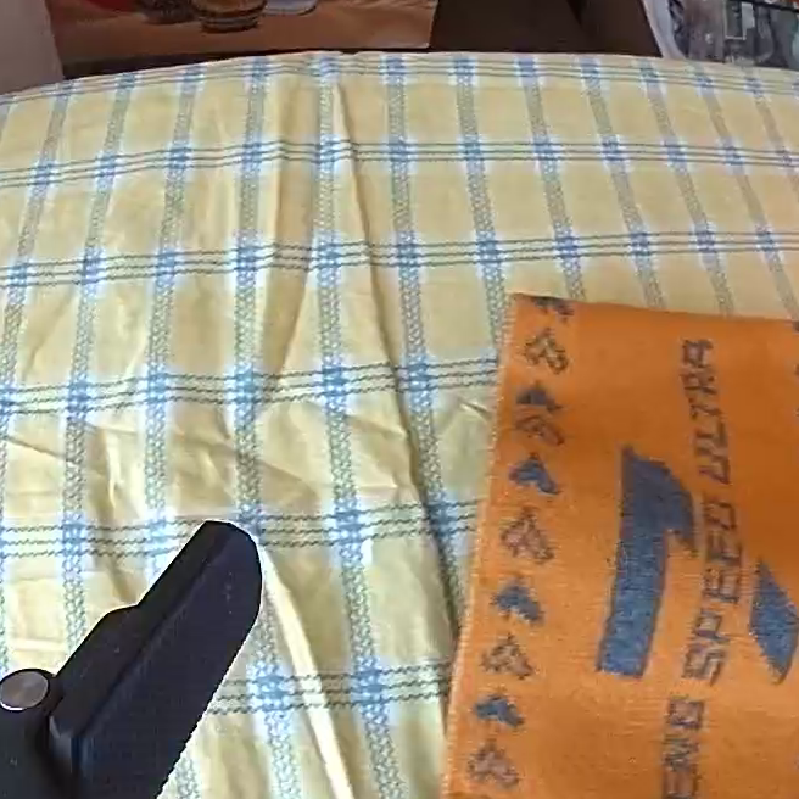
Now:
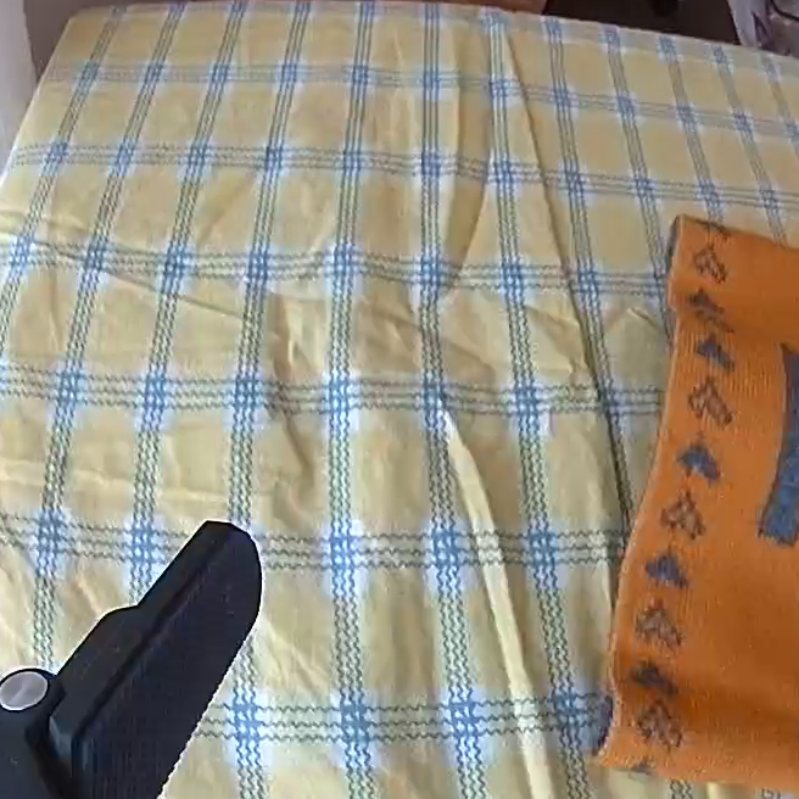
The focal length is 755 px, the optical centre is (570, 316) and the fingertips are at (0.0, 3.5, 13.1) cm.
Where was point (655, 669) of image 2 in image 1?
out of view
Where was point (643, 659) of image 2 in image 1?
out of view
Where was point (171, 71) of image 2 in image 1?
out of view
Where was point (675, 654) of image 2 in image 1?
[512, 794]
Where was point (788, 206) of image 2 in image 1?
[663, 248]
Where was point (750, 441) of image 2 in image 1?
[578, 575]
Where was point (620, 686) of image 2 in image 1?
out of view
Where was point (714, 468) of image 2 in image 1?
[536, 609]
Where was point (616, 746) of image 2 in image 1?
out of view
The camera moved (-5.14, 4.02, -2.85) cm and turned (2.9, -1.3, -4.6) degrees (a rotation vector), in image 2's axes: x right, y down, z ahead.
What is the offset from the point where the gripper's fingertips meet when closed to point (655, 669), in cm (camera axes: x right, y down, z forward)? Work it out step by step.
Match in image 1: out of view, so can't triangulate
Estimated depth ≈ 19.0 cm
Right of the camera ≈ 2.3 cm
Down from the camera ≈ 9.7 cm
Offset = (right, down, depth) - fingertips = (2.3, 9.7, 19.0) - (0.0, 3.5, 13.1) = (2.3, 6.2, 5.9) cm
Between the fingers? no
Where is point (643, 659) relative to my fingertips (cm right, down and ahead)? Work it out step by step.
Match in image 1: out of view, so can't triangulate
Estimated depth ≈ 19.2 cm
Right of the camera ≈ 2.0 cm
Down from the camera ≈ 9.5 cm
Offset = (right, down, depth) - fingertips = (2.0, 9.5, 19.2) - (0.0, 3.5, 13.1) = (2.0, 6.0, 6.1) cm
Between the fingers? no
